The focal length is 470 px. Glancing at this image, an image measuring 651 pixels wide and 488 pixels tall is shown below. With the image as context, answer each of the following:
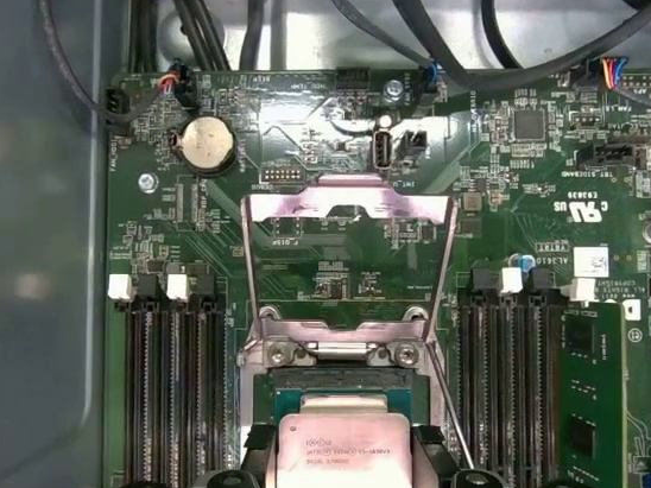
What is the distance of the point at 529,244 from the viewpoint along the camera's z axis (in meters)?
0.180

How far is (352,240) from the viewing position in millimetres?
179

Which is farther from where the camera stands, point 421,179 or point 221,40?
point 221,40

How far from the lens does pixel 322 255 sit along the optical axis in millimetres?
179

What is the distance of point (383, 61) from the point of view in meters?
0.199

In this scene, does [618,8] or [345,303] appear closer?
[345,303]

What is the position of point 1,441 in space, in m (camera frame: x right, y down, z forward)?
(-0.088, 0.053, 0.122)

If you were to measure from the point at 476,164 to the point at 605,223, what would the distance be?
5.3 cm

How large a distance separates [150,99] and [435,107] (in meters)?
0.105

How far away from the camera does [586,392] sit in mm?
155

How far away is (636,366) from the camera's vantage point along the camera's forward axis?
0.175 meters

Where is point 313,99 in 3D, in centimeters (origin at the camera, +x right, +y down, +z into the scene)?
(-0.5, -5.6, 18.4)

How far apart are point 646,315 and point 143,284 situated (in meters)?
0.185

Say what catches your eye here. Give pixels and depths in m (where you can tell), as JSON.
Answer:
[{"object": "thin wire locking lever", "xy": [453, 413]}, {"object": "cpu cover", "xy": [348, 198], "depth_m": 0.133}]

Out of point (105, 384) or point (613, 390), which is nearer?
point (613, 390)

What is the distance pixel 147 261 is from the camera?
178mm

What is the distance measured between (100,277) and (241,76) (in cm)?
9.4

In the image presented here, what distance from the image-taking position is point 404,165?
18.2cm
